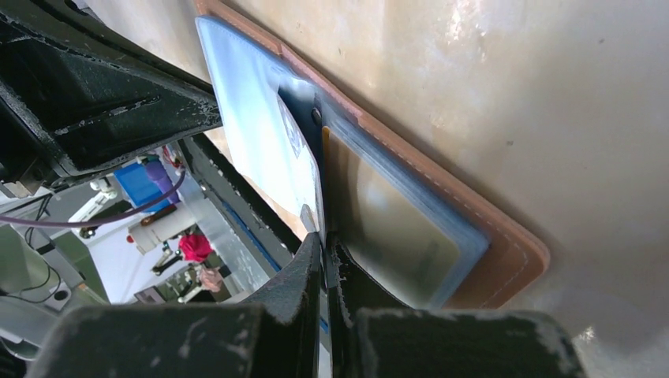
Q1. How far back from the lens is point (291,273)? Use centimeters.
A1. 9.6 centimetres.

Q2. How far away does point (136,30) sit from the point where this was shot? Use centimeters.
A2. 30.6 centimetres.

Q3. What's the z-distance of point (36,16) from the camera? Use centimeters.
A3. 13.3 centimetres.

Q4. Estimate how far from the lens point (64,287) is. Use centimeters.
A4. 76.9 centimetres.

Q5. Between point (410,238) and point (100,287), which is further from where the shot was taken?
A5. Point (100,287).

Q6. Quick one: depth of point (502,235)? Use centimeters.
A6. 7.7 centimetres.

